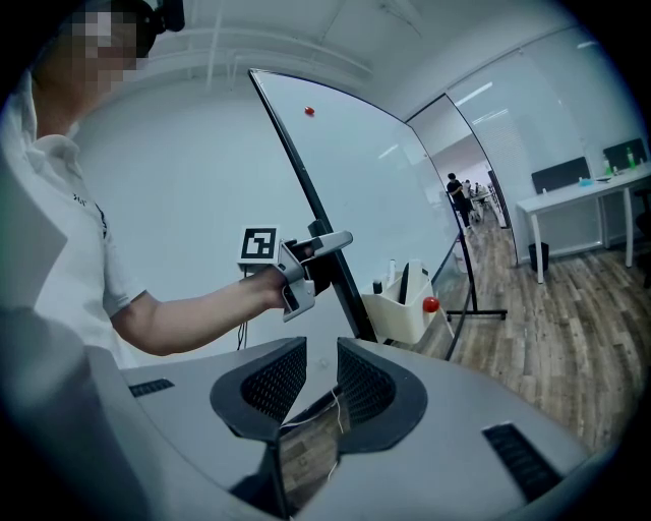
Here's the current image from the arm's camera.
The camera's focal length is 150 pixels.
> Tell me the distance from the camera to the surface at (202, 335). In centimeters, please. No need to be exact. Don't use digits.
eighteen centimetres
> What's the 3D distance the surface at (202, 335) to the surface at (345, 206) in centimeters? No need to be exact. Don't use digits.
thirty-five centimetres
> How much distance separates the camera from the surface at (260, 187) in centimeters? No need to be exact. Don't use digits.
one hundred four centimetres
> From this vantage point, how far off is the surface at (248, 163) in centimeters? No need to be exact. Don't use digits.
one hundred one centimetres
